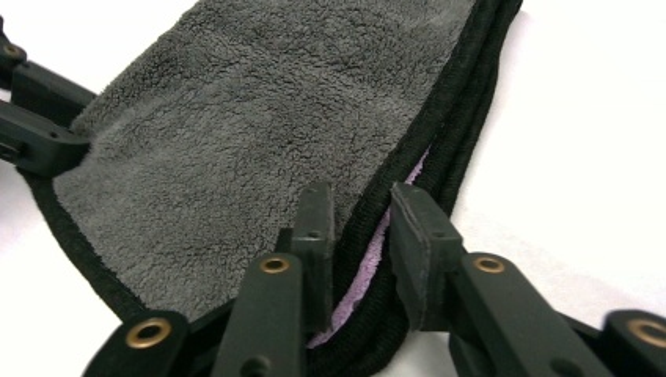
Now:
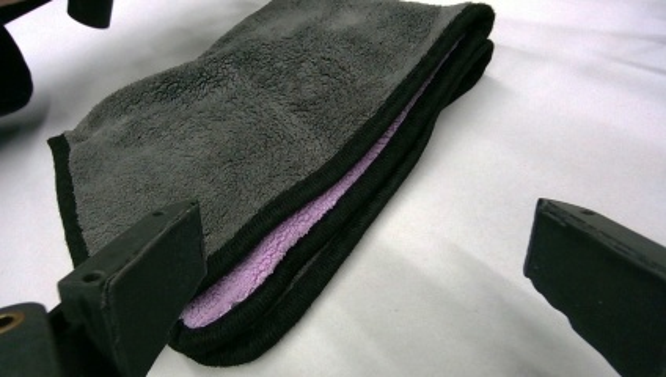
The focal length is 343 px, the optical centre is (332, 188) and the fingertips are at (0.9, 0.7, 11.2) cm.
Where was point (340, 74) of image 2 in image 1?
[378, 21]
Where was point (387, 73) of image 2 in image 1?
[432, 14]
